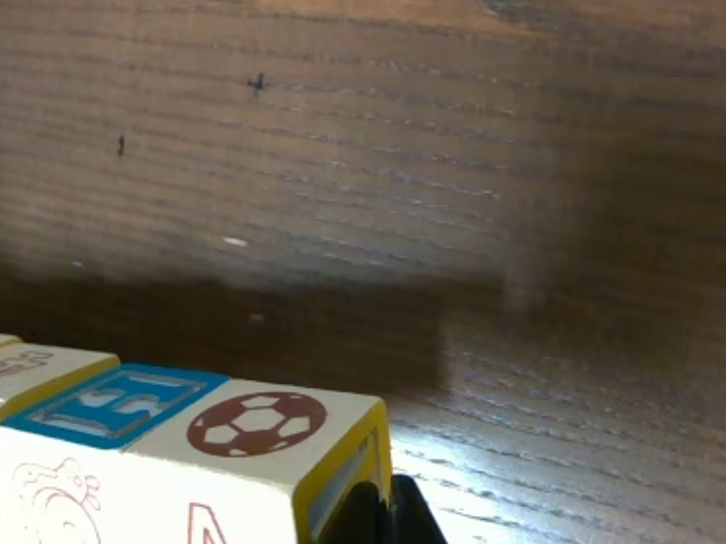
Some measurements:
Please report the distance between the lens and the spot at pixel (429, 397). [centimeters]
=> The camera is 13.5 centimeters from the spot at pixel (429, 397).
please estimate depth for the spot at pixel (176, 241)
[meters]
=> Approximately 0.151 meters.
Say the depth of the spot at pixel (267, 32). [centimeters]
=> Close to 14.3 centimeters.
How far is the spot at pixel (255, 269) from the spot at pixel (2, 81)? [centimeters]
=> The distance is about 8.5 centimeters.
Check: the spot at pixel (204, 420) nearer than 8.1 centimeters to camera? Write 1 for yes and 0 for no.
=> 0
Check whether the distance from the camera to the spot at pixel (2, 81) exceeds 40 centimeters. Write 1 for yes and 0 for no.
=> 0
